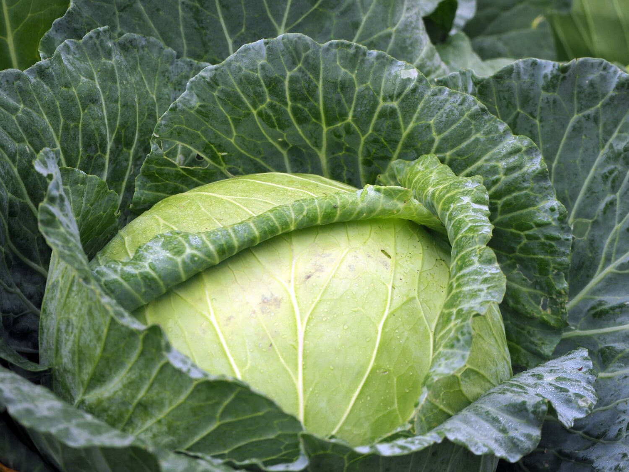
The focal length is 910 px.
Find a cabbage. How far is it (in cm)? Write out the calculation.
Location: (313, 309)
Edges: (121, 230), (502, 381)
Apparent span = √((502 - 121)² + (381 - 230)²) = 410 px
Physical span ≈ 17.5 cm
Distance = focal length × physical span / apparent span = 910 × 17.5 / 410 = 38.8 cm
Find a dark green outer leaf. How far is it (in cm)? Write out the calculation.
Location: (360, 144)
Edges: (191, 81), (568, 229)
Apparent span = √((568 - 191)² + (229 - 81)²) = 405 px
Physical span ≈ 20.0 cm
Distance = focal length × physical span / apparent span = 910 × 20.0 / 405 = 44.9 cm
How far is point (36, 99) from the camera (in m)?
0.426
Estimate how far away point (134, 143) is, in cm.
46.9
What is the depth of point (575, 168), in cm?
48.4
